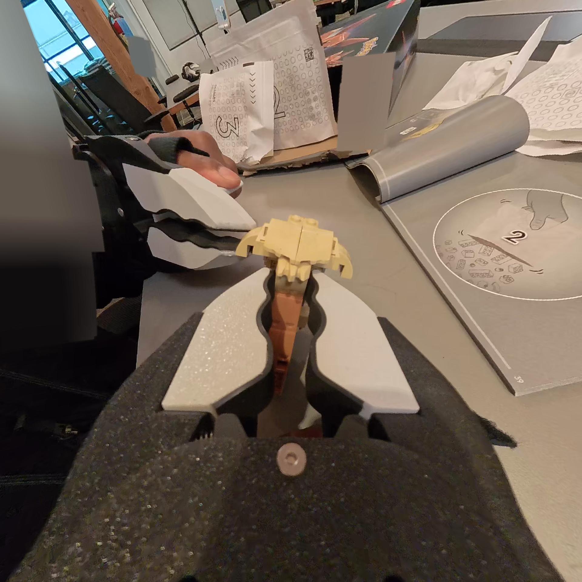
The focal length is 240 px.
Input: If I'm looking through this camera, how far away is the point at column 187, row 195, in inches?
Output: about 5.5 inches
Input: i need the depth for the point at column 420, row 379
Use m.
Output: about 0.071 meters
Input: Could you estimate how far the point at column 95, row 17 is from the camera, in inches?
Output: about 73.1 inches
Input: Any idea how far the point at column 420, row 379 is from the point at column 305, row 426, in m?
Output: about 0.108 meters
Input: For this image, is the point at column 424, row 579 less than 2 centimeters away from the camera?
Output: nope
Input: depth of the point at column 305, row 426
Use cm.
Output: about 15.5 centimeters
